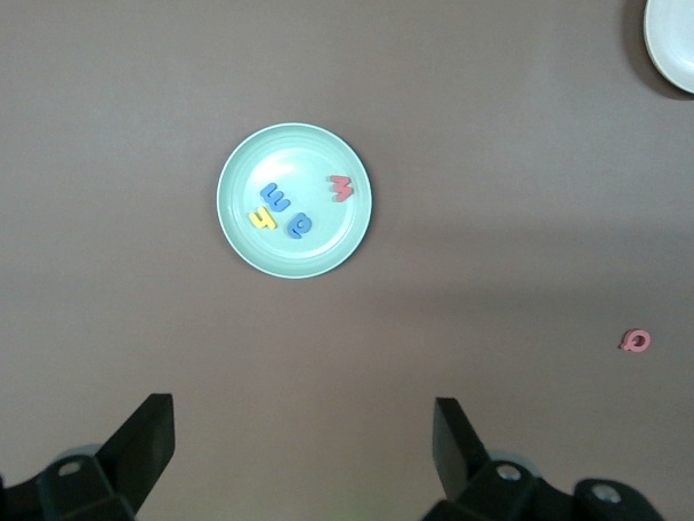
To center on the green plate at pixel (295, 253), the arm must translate left.
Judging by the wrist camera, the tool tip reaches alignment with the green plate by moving up.
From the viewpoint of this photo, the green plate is fifty-nine centimetres away.
